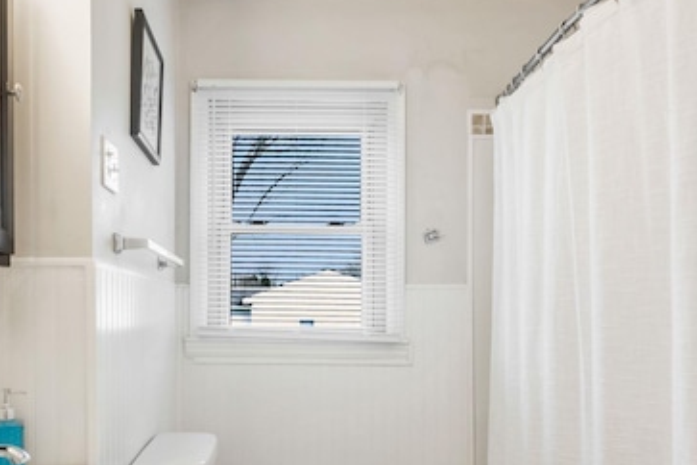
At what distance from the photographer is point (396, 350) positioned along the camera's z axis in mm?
2448

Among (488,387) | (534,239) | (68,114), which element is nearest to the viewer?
(68,114)

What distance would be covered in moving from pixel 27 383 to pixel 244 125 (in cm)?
147

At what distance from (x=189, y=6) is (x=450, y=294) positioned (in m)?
1.55

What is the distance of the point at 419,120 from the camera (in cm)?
256

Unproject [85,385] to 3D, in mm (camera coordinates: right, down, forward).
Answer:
(-582, 338, 1326)

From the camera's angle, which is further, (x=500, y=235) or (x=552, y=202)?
(x=500, y=235)

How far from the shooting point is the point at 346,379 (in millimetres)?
2430

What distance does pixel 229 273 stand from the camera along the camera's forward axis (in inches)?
97.7

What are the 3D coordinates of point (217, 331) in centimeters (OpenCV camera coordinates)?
(-52, 39, 242)

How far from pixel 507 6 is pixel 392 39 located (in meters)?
0.48

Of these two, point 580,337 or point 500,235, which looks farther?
point 500,235

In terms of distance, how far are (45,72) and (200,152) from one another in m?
1.12

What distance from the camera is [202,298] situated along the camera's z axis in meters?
2.44

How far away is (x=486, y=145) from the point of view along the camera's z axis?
255 centimetres

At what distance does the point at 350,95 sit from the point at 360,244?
60 centimetres

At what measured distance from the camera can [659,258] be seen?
1.31 meters

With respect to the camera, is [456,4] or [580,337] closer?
[580,337]

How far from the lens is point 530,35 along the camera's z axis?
8.62 feet

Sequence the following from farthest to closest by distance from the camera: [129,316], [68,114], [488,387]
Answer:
1. [488,387]
2. [129,316]
3. [68,114]

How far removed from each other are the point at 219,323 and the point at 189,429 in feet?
1.42

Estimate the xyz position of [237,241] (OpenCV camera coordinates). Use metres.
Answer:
(-0.45, 0.04, 2.51)

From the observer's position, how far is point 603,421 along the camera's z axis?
57.3 inches
